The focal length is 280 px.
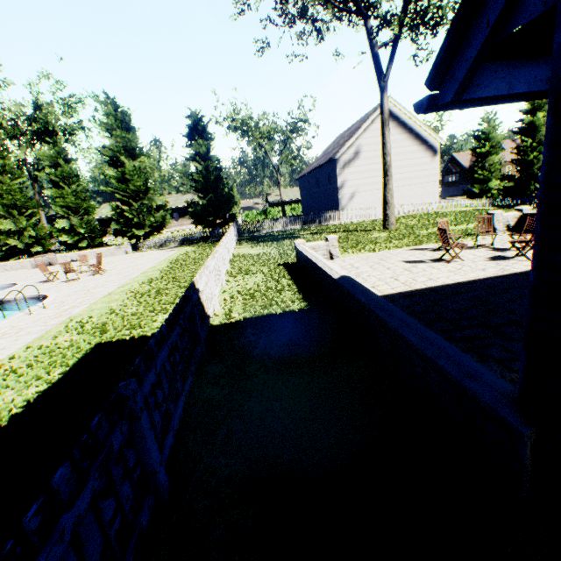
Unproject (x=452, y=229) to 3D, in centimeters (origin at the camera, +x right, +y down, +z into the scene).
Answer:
(947, -282, 1542)

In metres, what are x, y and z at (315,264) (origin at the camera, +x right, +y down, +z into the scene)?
(1.03, -0.48, 8.32)

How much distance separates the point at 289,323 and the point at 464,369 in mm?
3894

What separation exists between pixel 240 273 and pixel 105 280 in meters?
7.83

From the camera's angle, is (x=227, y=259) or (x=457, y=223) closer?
(x=227, y=259)

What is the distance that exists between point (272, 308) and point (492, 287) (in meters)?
5.29

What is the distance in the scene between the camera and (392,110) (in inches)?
1008

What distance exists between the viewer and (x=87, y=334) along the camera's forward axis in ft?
24.1

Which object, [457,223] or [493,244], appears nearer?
[493,244]

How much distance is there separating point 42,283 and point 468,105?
2039cm

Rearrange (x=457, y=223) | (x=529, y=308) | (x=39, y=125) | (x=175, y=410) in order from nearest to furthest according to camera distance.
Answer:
1. (x=529, y=308)
2. (x=175, y=410)
3. (x=457, y=223)
4. (x=39, y=125)

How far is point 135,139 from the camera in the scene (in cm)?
2592

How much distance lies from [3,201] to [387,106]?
31.0 m

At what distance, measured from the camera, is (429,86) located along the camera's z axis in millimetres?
2537

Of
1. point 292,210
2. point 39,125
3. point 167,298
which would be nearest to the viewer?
point 167,298

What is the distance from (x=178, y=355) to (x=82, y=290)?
11.4 m

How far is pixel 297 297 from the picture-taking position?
7.70 meters

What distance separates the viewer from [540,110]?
26703 mm

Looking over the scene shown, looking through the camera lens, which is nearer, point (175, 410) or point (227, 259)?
point (175, 410)

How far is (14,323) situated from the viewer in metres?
9.14

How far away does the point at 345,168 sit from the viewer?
26.4m

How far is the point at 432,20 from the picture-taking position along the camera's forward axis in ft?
40.6

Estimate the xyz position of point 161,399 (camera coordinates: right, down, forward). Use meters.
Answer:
(-1.33, 1.33, 3.14)
